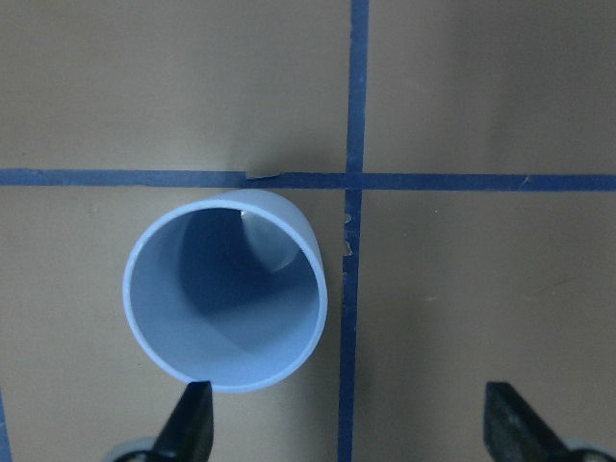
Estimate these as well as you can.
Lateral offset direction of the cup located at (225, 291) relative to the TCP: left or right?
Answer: Left.
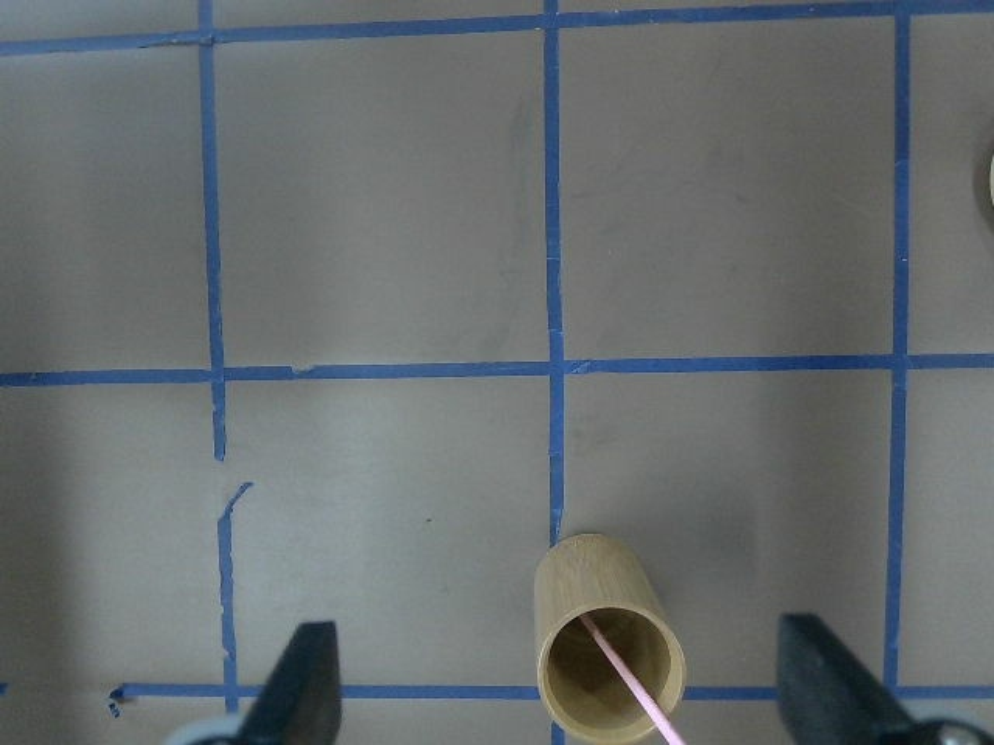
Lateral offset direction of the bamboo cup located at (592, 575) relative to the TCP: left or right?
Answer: Right.
